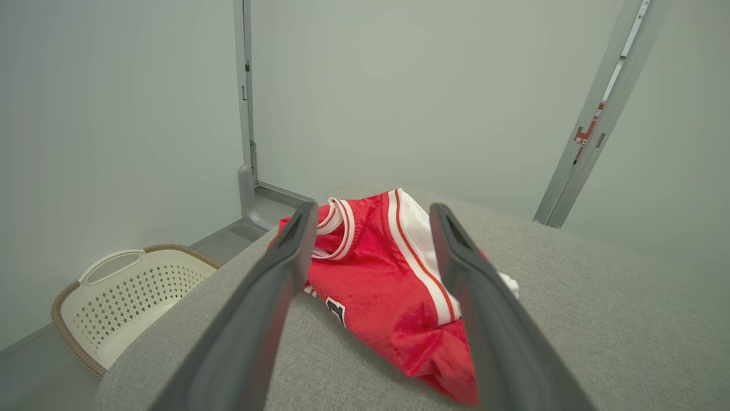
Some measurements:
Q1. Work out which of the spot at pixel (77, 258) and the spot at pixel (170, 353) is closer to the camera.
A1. the spot at pixel (170, 353)

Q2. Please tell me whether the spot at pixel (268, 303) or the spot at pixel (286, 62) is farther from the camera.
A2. the spot at pixel (286, 62)

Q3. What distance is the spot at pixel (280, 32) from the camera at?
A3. ~852 millimeters

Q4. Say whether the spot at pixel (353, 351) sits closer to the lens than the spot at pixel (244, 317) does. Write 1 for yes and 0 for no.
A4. 0

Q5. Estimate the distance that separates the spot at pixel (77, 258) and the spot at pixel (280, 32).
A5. ~764 millimeters

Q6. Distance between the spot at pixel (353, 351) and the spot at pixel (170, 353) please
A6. ~151 millimeters

